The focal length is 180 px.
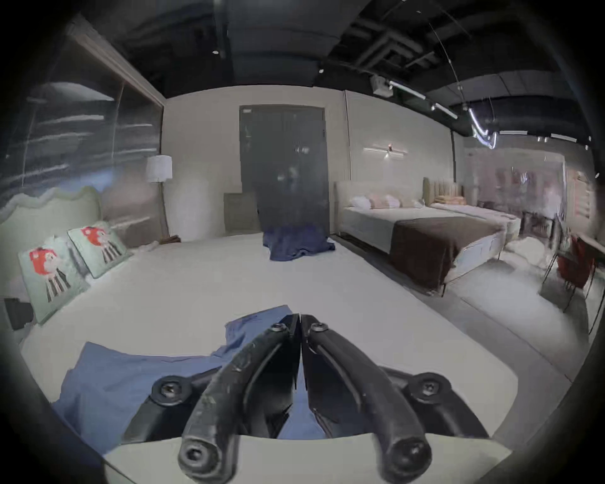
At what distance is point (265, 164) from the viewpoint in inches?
104.82

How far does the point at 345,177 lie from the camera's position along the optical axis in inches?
118.90

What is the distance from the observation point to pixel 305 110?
8.304 ft

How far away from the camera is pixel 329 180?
2978 millimetres

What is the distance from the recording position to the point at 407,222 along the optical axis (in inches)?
61.19

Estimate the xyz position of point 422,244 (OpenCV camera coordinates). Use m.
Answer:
(1.014, 0.014, 1.303)

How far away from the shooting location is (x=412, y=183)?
11.045ft

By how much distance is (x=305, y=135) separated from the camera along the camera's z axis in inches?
105.22

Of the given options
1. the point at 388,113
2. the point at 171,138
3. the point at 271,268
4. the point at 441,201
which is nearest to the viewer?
the point at 271,268

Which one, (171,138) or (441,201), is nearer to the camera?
(171,138)

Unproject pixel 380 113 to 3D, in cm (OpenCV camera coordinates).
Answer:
(157.6, -259.7, 278.4)

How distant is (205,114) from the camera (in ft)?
7.089

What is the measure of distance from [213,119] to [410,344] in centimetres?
337.1

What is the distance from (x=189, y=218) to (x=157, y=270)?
2.193m

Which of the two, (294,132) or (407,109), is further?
(407,109)

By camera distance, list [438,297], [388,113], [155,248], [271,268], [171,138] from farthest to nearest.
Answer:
[388,113], [171,138], [438,297], [155,248], [271,268]

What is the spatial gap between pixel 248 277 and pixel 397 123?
414.6cm

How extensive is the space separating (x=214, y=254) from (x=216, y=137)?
2433 millimetres

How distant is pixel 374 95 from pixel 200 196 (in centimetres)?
385.6

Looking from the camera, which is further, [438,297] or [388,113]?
[388,113]

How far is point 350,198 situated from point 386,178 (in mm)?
1064

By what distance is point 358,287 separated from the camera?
537mm

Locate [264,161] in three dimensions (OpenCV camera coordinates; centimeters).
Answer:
(-60.9, -129.9, 264.2)
